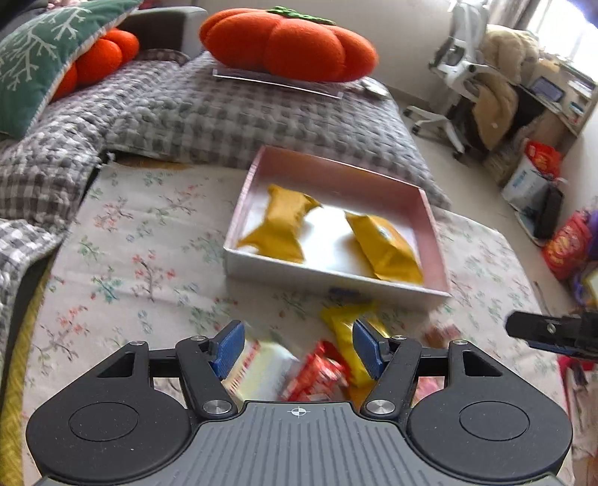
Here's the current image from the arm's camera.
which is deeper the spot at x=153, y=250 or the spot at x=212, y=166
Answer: spot at x=212, y=166
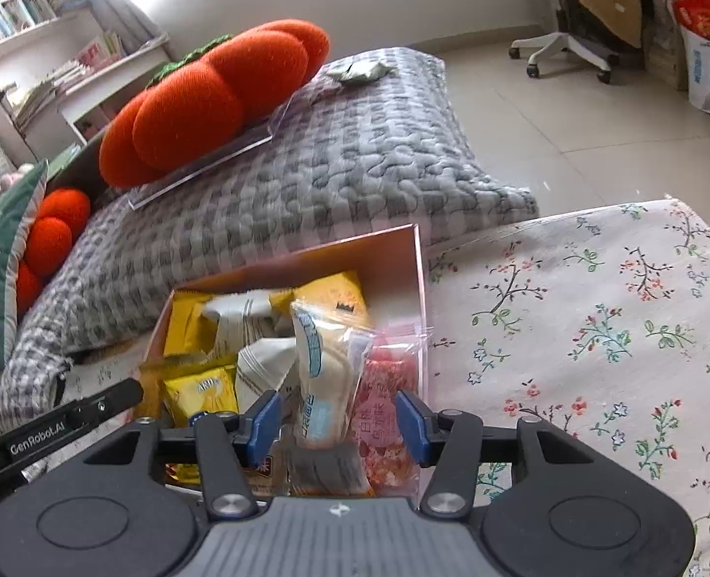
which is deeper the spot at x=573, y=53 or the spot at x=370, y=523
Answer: spot at x=573, y=53
